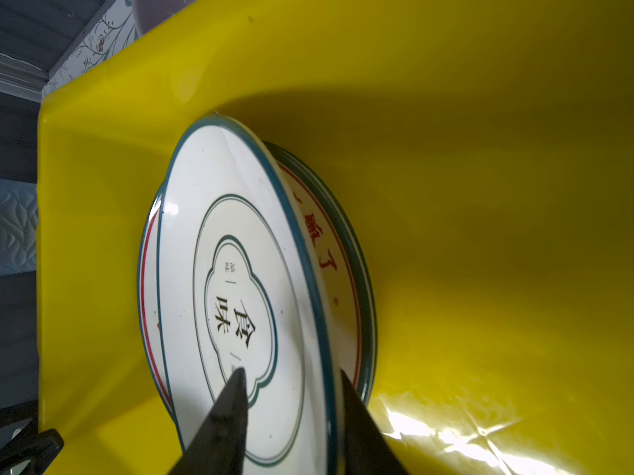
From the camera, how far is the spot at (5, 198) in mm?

Roughly 185 millimetres

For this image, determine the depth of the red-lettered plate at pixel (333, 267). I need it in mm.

Roughly 112 millimetres

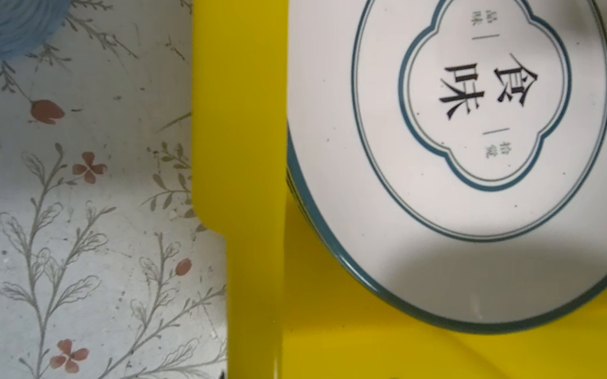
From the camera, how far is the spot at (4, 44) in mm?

Roughly 136 millimetres

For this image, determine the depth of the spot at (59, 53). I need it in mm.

Roughly 159 millimetres

